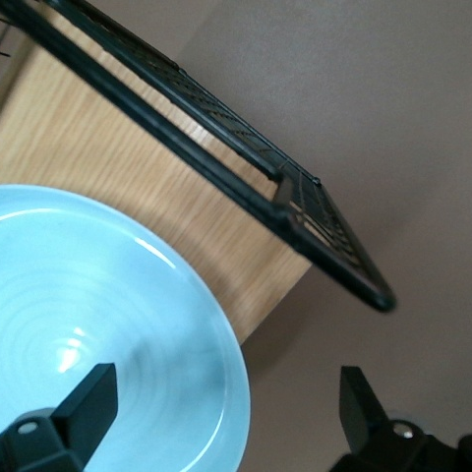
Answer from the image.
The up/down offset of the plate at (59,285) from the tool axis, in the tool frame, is 1.4 inches up.
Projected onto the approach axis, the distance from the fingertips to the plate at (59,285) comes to 0.7 inches.
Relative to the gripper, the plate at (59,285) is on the left.
